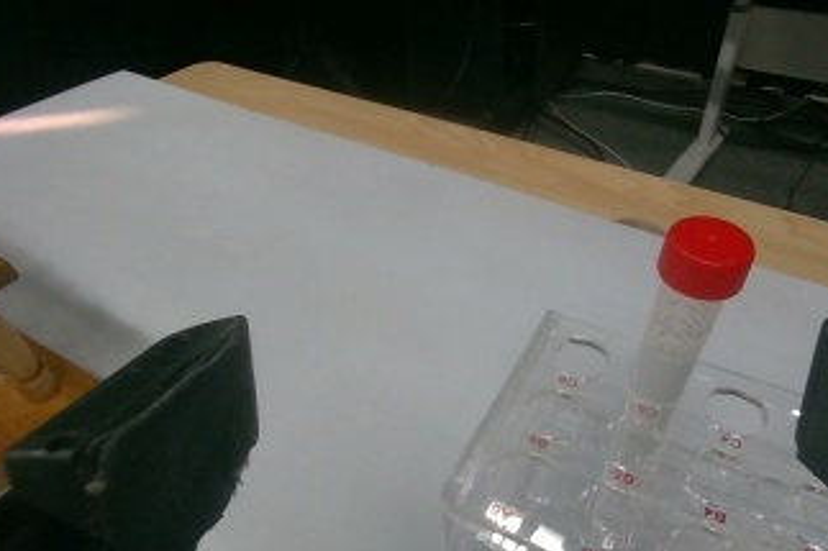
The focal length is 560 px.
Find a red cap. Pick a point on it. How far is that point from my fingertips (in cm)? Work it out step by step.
Where the fingertips would meet: pixel (512, 339), depth ≈ 11.2 cm
Red cap: pixel (708, 249), depth ≈ 13.1 cm
Forward = object depth - fingertip depth = 13.1 - 11.2 = 1.9 cm
Right of the fingertips ≈ 4.8 cm
Down from the fingertips ≈ -2.0 cm
Total distance = √(forward² + right² + down²) = √(1.9² + 4.8² + (-2.0)²) = 5.5 cm
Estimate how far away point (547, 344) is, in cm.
18.9
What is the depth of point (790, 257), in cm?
35.2
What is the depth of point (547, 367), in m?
0.182
